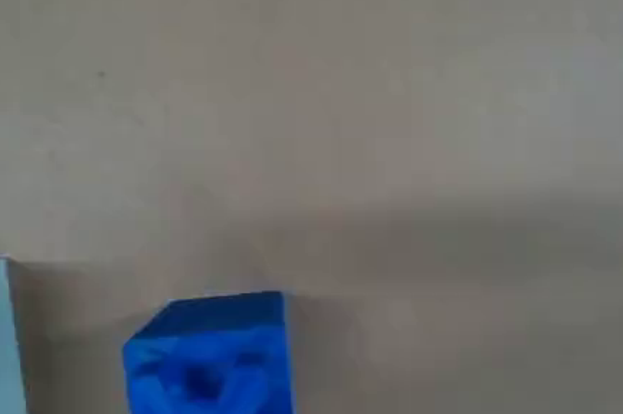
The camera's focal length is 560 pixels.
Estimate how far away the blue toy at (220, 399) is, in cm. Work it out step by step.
Real size ≈ 4.4 cm
Edge pixels: (129, 409), (295, 392)
Size in pixels = √((295 − 129)² + (409 − 392)²) = 167 px
Depth = focal length × real size ÷ size in pixels = 560 × 4.4 ÷ 167 = 14.8 cm
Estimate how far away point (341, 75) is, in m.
0.207
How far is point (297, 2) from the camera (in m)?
0.204
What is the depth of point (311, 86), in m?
0.208
